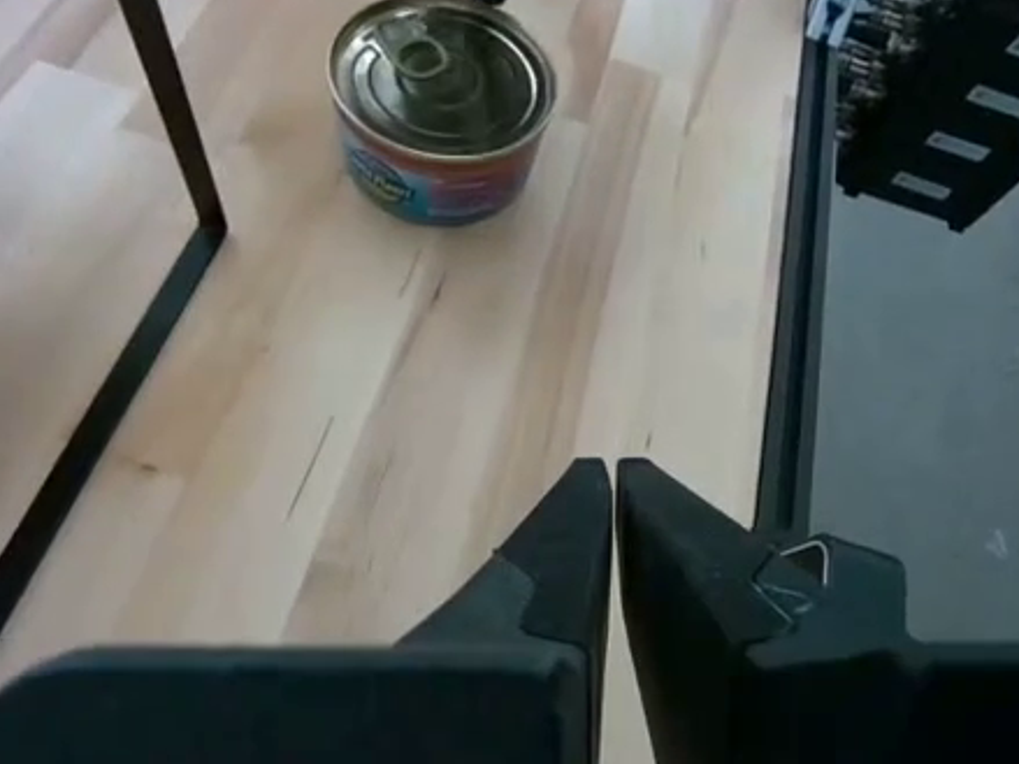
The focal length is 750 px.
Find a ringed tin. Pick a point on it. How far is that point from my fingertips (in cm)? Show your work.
Where the fingertips would meet: pixel (614, 489), depth ≈ 11.0 cm
Ringed tin: pixel (437, 63), depth ≈ 27.7 cm
Forward = object depth − fingertip depth = 27.7 − 11.0 = 16.7 cm
Right of the fingertips ≈ -5.0 cm
Down from the fingertips ≈ -12.7 cm
Straight-line distance = √(forward² + right² + down²) = √(16.7² + (-5.0)² + (-12.7)²) = 21.6 cm
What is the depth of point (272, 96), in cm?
31.0
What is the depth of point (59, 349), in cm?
24.6
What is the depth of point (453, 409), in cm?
26.1
